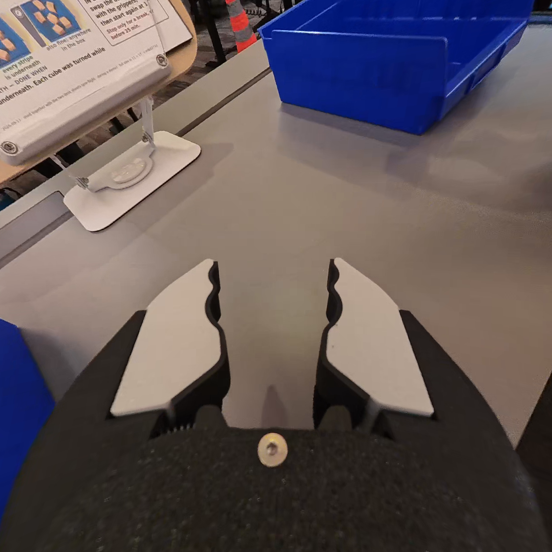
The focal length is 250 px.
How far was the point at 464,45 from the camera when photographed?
1.218ft

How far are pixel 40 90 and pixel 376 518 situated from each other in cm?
41.5

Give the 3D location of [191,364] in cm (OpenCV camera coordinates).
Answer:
(-2.4, 2.5, 7.0)

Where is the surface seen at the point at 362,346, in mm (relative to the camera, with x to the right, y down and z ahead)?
(27, 22, 76)

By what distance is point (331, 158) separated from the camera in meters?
0.34

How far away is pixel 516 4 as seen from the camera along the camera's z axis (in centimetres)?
31.8

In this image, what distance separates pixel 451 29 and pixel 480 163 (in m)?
0.26

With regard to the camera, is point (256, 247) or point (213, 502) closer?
point (213, 502)

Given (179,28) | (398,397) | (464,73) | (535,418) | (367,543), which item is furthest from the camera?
(179,28)

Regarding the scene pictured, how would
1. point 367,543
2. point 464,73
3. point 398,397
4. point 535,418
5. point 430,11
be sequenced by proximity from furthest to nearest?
point 430,11 → point 464,73 → point 535,418 → point 398,397 → point 367,543

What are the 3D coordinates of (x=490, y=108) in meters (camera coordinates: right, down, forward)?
(0.280, -0.218, 0.323)

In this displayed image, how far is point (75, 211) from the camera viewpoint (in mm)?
406

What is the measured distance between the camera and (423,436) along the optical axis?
54 millimetres

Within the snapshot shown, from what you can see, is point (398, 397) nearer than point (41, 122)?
Yes

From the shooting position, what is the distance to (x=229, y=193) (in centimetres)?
35.0

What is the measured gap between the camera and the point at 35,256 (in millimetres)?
374

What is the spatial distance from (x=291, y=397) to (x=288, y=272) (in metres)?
0.12

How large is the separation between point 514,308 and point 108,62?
473 millimetres

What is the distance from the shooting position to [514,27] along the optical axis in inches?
12.37

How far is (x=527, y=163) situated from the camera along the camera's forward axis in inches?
10.42

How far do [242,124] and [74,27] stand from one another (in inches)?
9.29

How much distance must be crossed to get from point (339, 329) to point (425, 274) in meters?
0.18

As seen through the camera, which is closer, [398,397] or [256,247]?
[398,397]
